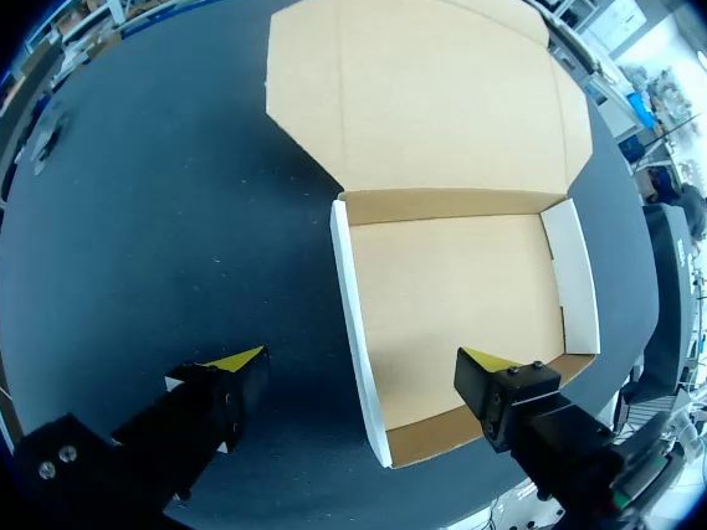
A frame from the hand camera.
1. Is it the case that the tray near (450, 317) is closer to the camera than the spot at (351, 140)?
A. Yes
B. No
B
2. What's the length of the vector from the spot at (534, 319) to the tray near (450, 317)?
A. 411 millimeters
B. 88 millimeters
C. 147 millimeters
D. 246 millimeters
B
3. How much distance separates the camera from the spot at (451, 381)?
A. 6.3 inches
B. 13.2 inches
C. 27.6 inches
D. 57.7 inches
A
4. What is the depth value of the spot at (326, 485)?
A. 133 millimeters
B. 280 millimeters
A
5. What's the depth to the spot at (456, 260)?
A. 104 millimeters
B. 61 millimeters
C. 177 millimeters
C
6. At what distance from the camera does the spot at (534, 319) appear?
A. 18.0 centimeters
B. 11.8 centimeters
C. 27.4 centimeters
A
